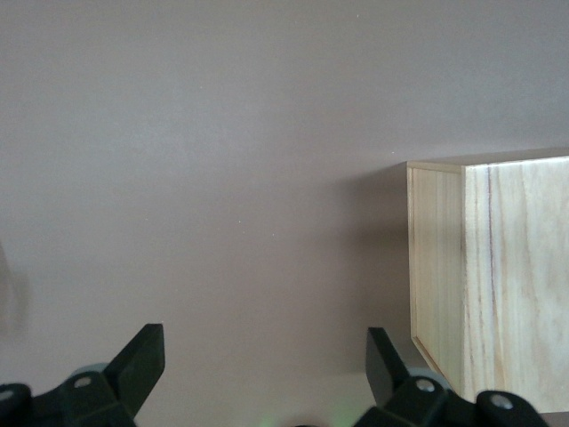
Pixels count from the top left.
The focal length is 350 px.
Pixel <25, 25>: more than 100 cm from the lens or not? (Y/N)
Answer: N
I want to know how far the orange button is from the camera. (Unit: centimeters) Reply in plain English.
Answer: I can't spot any orange button.
Give the pixel coordinates of the box.
Answer: <499, 284>
